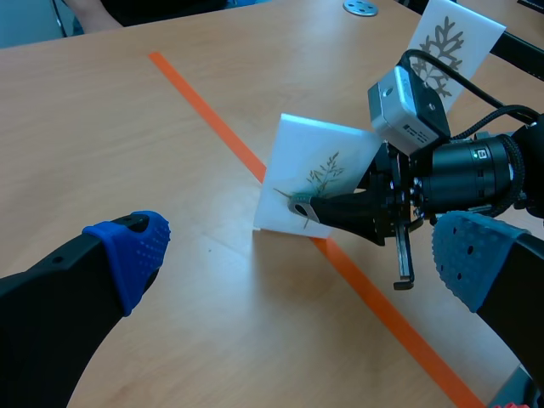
1. The surface at (150, 54) vs the surface at (201, 216): is the first one farther from the camera?
Yes
2. Answer this for the image: the surface at (482, 141) closer to the camera than the surface at (30, 130)?
Yes
3. How far apart, point to point, are the surface at (150, 54) and the surface at (453, 260)?
54.1 cm
